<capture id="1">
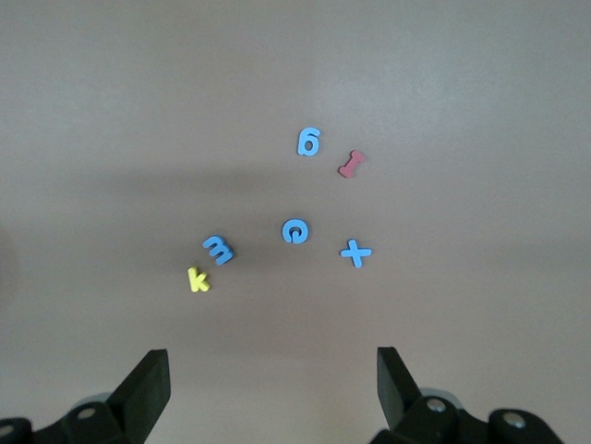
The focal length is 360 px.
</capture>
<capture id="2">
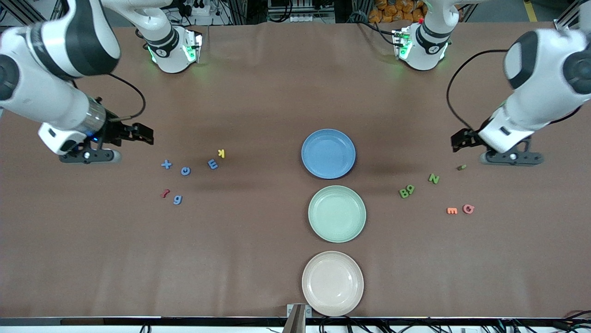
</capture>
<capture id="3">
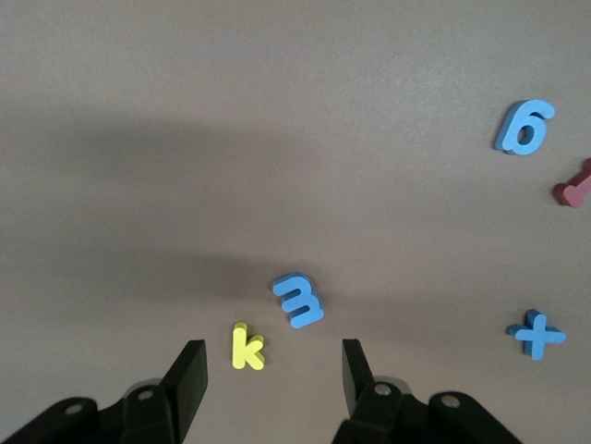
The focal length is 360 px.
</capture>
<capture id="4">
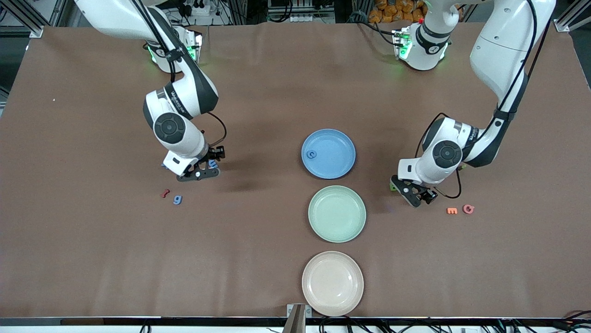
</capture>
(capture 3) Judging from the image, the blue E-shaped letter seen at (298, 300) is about 3.8 cm long.
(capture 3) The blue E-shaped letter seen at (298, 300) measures 2.5 cm across.
